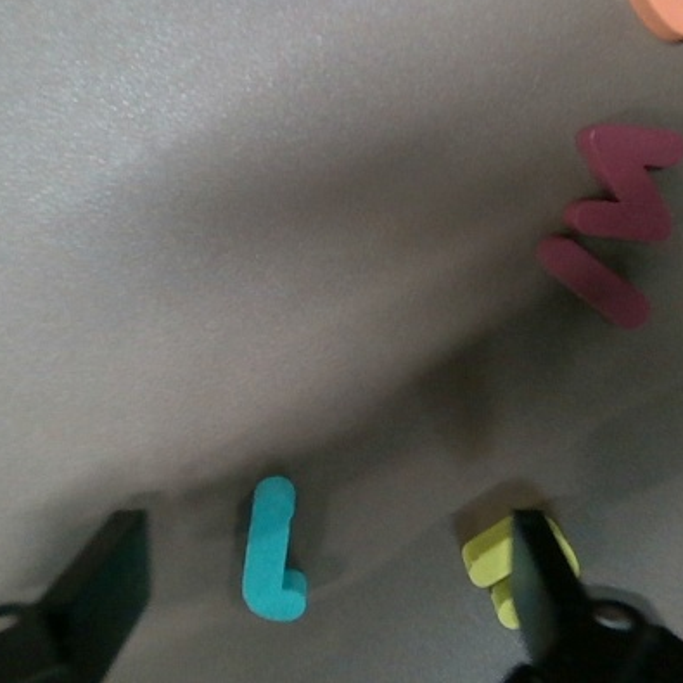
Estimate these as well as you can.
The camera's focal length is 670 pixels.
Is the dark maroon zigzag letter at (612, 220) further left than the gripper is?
nope
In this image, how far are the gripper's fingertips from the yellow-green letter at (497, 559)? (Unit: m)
0.041 m
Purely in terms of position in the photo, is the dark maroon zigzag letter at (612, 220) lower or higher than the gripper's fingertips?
higher
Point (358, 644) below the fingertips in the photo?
yep
